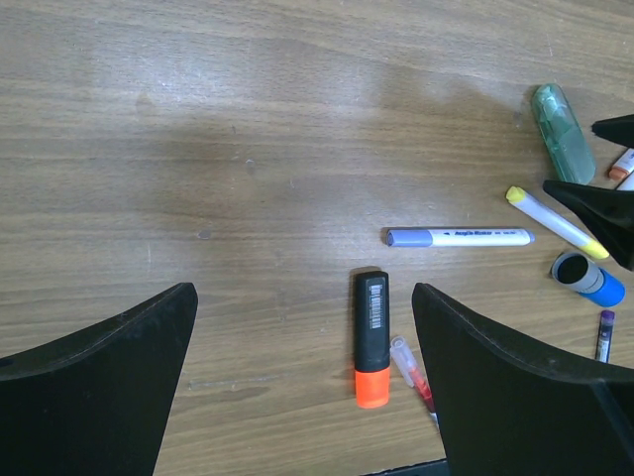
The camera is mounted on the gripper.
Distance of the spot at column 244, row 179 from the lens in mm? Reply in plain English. 234 mm.
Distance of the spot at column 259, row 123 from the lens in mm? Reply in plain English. 228 mm.
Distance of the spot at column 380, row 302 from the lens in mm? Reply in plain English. 273 mm.
